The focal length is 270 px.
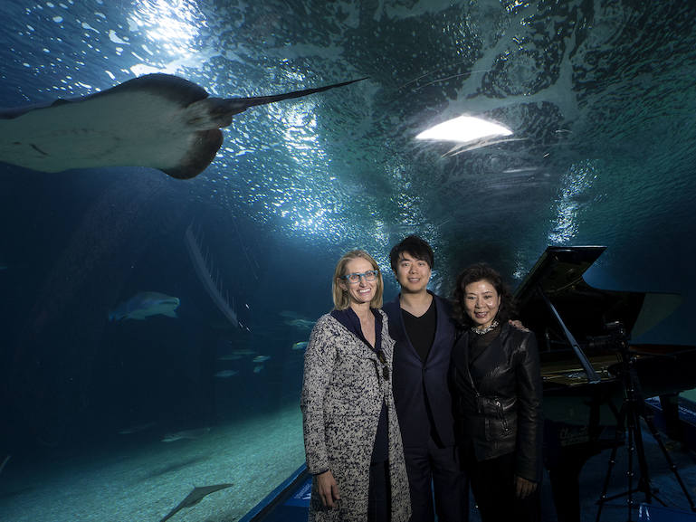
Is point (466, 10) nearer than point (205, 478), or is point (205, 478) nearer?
point (466, 10)

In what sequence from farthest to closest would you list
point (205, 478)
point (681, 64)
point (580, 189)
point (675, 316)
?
point (675, 316) > point (580, 189) > point (205, 478) > point (681, 64)

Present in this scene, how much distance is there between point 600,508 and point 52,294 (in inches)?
585

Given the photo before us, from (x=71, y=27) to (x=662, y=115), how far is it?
1063 centimetres

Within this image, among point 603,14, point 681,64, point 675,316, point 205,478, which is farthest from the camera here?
point 675,316

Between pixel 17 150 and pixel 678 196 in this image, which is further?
pixel 678 196

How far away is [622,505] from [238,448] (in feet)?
27.9

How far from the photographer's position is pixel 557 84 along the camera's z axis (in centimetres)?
456

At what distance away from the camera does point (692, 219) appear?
37.5ft

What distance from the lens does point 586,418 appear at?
2316 mm

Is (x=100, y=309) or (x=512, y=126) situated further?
(x=100, y=309)

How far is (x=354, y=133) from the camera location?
5.84 m

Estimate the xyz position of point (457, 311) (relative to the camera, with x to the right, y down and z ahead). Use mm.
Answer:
(811, 372, 1969)

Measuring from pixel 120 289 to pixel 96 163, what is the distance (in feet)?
34.3

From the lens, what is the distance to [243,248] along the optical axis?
1550 cm

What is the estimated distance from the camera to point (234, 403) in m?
15.5

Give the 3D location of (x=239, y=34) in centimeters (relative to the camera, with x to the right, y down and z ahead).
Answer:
(-156, -328, 400)

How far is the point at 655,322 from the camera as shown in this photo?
3862 millimetres

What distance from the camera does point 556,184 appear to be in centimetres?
761

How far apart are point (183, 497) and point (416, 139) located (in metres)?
8.38

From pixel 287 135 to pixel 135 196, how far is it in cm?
780

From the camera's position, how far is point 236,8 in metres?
3.64

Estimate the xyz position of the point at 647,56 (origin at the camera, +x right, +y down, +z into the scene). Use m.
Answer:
(4.67, -3.18, 4.07)
